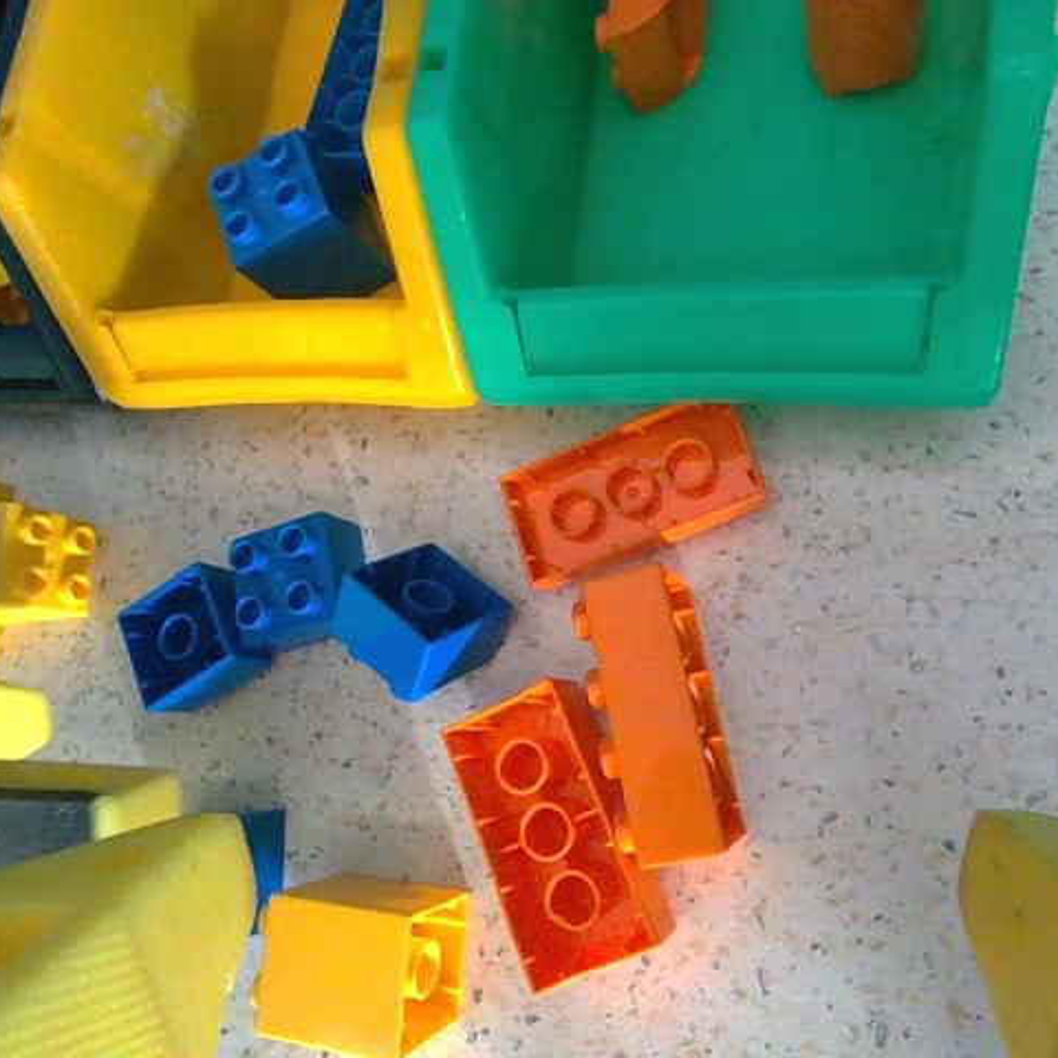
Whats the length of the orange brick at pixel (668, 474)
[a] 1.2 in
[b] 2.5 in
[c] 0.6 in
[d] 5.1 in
b
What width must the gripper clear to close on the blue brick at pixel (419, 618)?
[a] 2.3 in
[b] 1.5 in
b
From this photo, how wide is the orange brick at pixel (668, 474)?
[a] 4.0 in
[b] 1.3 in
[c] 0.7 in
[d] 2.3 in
b
